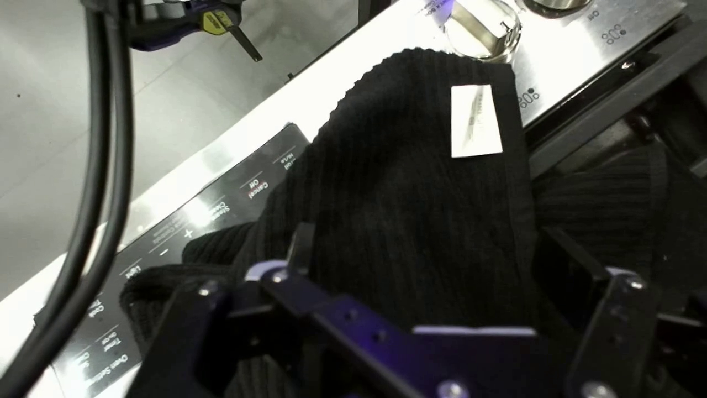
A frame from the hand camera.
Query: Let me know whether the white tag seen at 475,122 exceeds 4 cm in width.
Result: no
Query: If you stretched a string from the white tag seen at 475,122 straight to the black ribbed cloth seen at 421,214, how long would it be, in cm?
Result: ~6.9 cm
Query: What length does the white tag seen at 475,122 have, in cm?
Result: I'd guess 4.0 cm.
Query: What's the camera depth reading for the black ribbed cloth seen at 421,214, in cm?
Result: About 19.5 cm.
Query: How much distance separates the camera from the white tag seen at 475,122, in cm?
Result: Around 22.6 cm.
